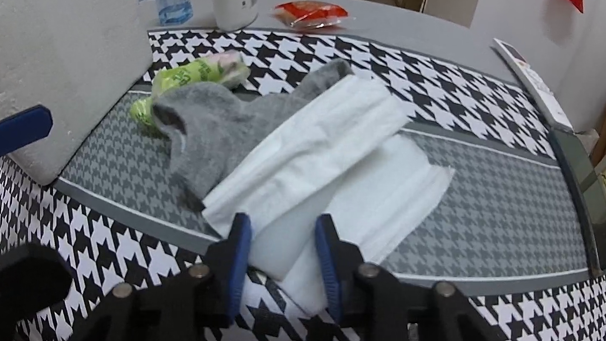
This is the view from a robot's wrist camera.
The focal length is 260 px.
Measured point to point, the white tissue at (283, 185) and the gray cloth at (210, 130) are 1.9 in apart.
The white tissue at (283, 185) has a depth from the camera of 4.8 in.
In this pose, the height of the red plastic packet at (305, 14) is 1.1 in.
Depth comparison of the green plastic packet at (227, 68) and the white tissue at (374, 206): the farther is the green plastic packet.
